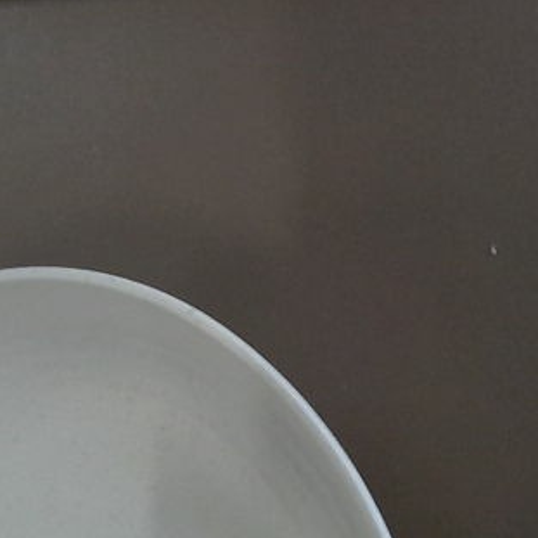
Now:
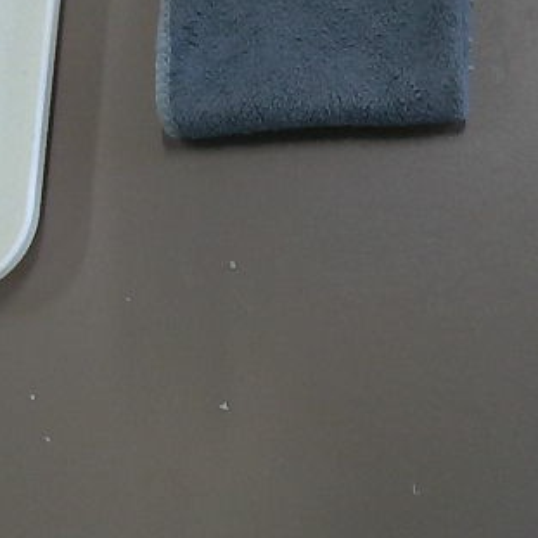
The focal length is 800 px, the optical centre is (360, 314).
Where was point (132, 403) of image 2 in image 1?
out of view
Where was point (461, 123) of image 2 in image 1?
out of view
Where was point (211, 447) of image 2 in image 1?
out of view
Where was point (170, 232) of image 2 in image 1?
out of view
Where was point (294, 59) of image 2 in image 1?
out of view
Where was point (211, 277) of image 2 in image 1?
out of view
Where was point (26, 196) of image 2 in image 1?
out of view
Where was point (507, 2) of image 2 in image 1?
out of view
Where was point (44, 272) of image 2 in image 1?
out of view
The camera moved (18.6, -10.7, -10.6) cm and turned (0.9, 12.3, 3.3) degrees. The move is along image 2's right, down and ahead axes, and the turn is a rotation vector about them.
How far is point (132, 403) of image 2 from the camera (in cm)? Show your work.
In image 1: out of view, so can't triangulate
Depth by eye ≈ 31.4 cm
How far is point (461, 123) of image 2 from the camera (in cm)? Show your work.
In image 1: out of view, so can't triangulate
Depth by eye ≈ 31.0 cm
